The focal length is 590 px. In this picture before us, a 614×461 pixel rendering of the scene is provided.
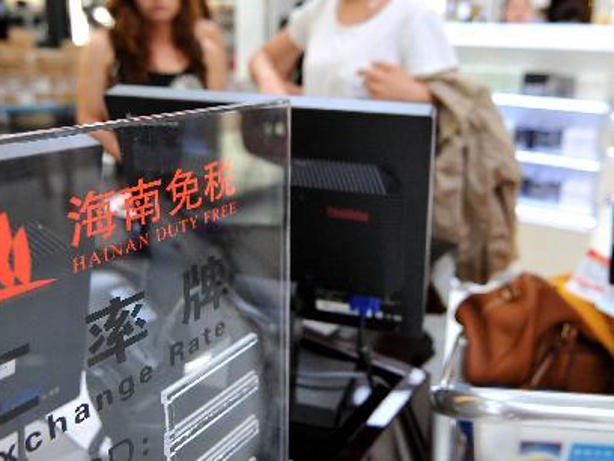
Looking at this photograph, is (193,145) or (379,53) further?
(379,53)

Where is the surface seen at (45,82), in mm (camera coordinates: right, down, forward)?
(-2518, -1450, 5557)

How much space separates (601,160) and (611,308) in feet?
8.12

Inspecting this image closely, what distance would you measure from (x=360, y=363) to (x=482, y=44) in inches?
116

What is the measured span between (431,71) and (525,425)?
0.77 meters

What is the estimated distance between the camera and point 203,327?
559mm

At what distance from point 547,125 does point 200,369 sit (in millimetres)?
3172

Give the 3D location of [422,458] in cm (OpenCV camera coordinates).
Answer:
(18, 35, 96)

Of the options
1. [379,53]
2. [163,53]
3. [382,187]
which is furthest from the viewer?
[163,53]

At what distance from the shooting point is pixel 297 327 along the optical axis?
1011 millimetres

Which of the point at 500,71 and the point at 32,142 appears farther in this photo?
the point at 500,71

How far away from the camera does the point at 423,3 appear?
1.28 meters

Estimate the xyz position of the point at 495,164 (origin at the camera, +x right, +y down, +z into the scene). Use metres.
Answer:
(0.36, -0.13, 1.11)

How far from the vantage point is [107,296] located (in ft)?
1.48

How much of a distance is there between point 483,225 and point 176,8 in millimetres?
1465

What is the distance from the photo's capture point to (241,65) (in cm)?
1026

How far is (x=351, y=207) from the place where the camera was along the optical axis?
32.9 inches

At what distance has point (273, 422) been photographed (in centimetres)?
66

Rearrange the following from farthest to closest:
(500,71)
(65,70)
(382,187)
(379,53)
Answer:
(65,70), (500,71), (379,53), (382,187)

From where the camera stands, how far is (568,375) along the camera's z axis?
3.11ft

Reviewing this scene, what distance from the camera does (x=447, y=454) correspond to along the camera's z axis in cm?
77

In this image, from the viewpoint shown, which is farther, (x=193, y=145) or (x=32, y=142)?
(x=193, y=145)

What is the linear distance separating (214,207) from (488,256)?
77 centimetres
